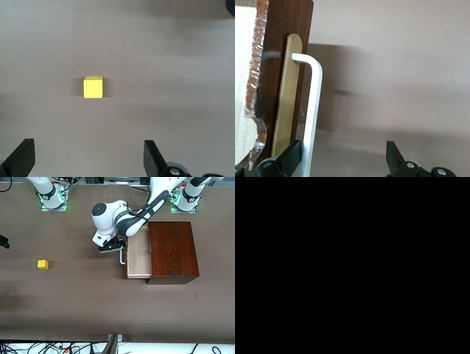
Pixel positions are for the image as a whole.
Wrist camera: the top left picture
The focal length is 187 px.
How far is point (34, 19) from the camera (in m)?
0.512
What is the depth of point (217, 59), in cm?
52.9
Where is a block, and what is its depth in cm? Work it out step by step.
Position in the image: (93, 86)
Edge pixels: (93, 76), (93, 98)
Apparent size = 98 − 76 = 22 px
True size ≈ 6.0 cm
Distance from the camera = focal length × true size ÷ apparent size = 187 × 6.0 ÷ 22 = 51.0 cm
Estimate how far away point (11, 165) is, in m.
0.113
